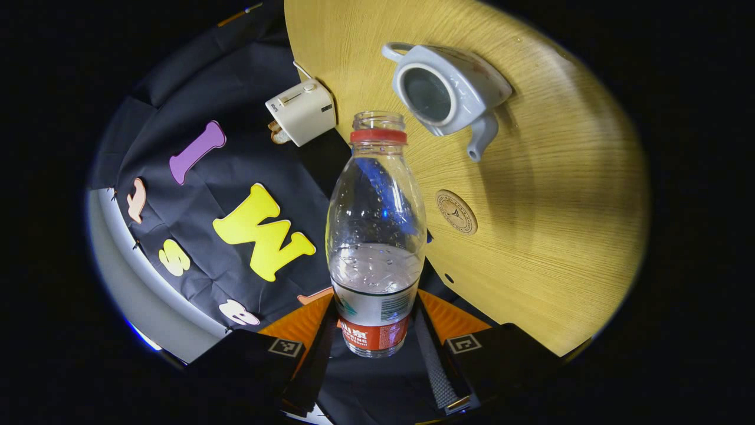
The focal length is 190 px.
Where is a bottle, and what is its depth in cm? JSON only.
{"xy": [376, 229], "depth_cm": 8.5}
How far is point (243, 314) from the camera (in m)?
0.637
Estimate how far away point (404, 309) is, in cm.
10.2
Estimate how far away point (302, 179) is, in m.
0.606
